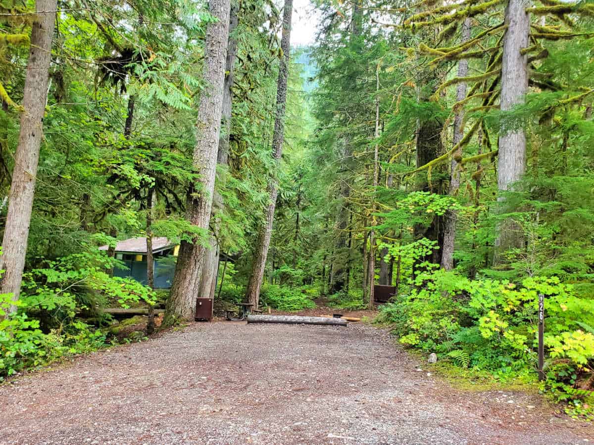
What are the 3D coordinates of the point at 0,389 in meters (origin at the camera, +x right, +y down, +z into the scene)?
(-3.60, 2.03, 3.87)

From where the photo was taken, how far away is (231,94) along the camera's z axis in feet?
34.4

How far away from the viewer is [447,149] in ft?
32.1

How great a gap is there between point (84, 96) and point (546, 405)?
11.7 meters

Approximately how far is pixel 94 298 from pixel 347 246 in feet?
46.0

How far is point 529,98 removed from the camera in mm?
5328

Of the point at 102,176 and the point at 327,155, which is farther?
the point at 327,155

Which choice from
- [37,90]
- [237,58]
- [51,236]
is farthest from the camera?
[237,58]

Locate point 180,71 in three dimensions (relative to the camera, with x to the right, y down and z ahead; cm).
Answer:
(-229, -298, 630)

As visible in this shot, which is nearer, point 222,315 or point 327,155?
point 222,315

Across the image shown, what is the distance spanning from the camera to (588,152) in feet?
17.5

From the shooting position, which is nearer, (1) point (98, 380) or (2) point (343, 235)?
(1) point (98, 380)

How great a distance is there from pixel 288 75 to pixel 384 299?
39.1 feet

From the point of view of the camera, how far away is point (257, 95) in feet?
38.4

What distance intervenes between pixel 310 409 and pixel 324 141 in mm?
14612

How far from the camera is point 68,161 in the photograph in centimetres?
694

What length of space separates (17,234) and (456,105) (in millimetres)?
9319

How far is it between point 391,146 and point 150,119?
10053mm

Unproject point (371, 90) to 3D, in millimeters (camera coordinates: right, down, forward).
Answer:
(3405, -6070, 14703)

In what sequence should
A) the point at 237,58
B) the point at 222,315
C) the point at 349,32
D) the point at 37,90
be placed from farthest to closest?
the point at 349,32
the point at 222,315
the point at 237,58
the point at 37,90

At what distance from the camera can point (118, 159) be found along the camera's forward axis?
702 centimetres

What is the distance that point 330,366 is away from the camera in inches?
194

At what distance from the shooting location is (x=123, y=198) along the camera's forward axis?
820 centimetres
